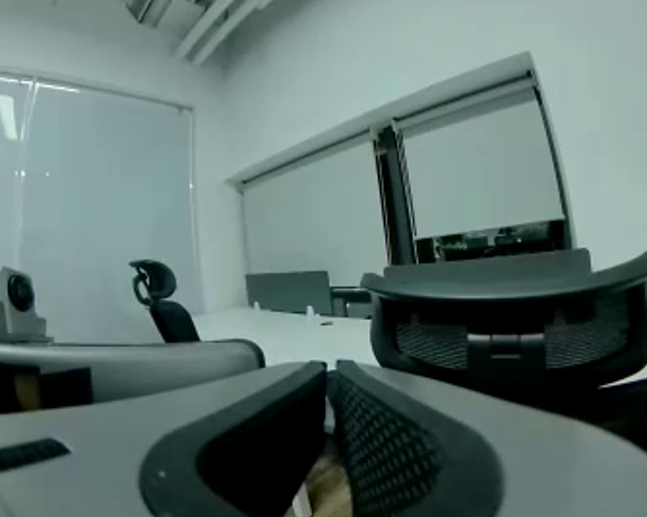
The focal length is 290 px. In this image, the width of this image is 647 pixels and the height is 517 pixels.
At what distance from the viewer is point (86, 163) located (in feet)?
5.01

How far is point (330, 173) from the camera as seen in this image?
5.383ft

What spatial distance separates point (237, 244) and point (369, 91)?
1499 mm

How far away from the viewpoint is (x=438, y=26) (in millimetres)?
985

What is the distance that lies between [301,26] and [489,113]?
1.30 metres

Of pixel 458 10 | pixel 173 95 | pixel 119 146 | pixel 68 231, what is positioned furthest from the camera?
pixel 173 95

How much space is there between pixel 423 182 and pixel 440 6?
0.83 meters

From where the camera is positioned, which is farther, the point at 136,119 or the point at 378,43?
the point at 136,119

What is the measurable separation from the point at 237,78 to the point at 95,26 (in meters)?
1.16

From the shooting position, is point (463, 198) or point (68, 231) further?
point (68, 231)

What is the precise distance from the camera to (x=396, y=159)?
4.649 ft

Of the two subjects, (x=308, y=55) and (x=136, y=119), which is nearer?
(x=308, y=55)

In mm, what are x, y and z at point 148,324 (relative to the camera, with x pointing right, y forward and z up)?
(-1158, 1803, -458)

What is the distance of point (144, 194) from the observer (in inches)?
70.89

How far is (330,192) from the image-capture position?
5.424 feet

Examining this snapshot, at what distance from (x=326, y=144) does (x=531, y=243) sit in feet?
3.91

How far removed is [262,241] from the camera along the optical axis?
6.945ft

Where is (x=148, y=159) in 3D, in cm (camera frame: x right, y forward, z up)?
(-123.5, 181.2, 66.1)

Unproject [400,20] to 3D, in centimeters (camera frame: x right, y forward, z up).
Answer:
(36.0, 109.5, 112.2)

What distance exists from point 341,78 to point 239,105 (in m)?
1.00

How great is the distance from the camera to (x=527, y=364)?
184 mm

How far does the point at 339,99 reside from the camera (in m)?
1.38

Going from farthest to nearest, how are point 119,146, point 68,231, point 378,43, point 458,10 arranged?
point 119,146 > point 68,231 > point 378,43 > point 458,10
